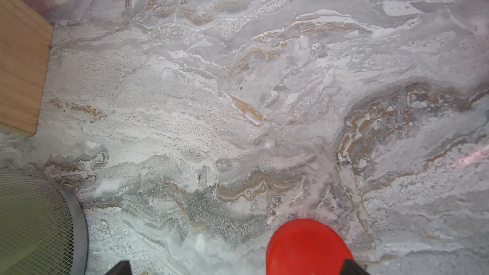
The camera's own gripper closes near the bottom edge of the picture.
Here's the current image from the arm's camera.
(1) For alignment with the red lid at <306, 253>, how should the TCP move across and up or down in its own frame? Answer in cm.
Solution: It's 5.5 cm to the right and 4.7 cm down in the gripper's frame.
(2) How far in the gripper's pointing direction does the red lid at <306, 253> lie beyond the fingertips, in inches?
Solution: It's 1.9 in.
